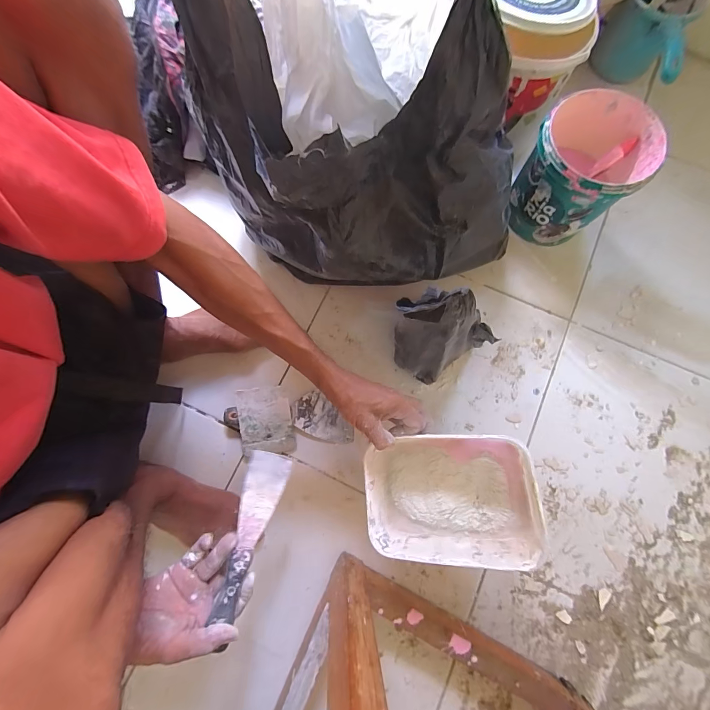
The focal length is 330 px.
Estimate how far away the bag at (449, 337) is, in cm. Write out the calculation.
Opposite edges: (393, 359), (479, 310)
Real size across the line of sight ~ 13.3 cm
Size in pixels = sqrt((479 - 393)**2 + (359 - 310)**2) = 99 px
Depth = focal length * real size / size in pixels = 330 * 13.3 / 99 = 44.3 cm
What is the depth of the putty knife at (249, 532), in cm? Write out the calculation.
Opposite edges: (275, 453), (229, 625)
Real size across the line of sight ~ 20.6 cm
Size in pixels = sqrt((275 - 229)**2 + (625 - 453)**2) = 178 px
Depth = focal length * real size / size in pixels = 330 * 20.6 / 178 = 38.2 cm
